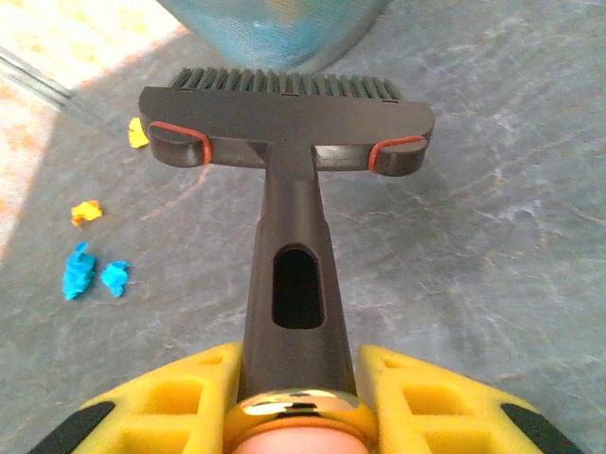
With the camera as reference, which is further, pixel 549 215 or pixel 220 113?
pixel 549 215

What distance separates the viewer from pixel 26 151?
0.71m

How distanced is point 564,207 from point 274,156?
183 mm

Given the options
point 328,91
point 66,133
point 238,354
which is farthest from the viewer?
point 66,133

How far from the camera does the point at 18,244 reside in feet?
1.99

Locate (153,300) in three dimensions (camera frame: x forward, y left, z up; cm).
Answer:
(37.9, 15.7, -7.9)

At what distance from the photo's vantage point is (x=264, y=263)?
0.317ft

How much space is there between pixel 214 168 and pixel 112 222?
0.582 feet

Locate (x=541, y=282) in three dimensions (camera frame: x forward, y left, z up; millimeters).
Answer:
(211, -135, -34)

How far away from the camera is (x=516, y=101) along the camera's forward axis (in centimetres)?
25.7

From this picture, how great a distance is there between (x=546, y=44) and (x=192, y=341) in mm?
366

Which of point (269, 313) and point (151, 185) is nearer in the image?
point (269, 313)

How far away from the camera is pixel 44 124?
74.2cm

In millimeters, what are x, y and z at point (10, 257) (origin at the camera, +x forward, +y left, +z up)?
(604, 488, -56)

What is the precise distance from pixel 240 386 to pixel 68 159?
69.4 centimetres

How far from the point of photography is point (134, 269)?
1.361 ft

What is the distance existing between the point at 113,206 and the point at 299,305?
1.567 feet

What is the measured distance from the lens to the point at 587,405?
18.2 centimetres

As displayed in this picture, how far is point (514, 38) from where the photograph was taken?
10.86 inches

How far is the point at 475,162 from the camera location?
257 millimetres

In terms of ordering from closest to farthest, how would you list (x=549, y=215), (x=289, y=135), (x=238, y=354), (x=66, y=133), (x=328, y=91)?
(x=238, y=354) < (x=289, y=135) < (x=328, y=91) < (x=549, y=215) < (x=66, y=133)

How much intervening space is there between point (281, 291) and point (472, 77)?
0.27 metres

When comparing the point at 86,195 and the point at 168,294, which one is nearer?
the point at 168,294
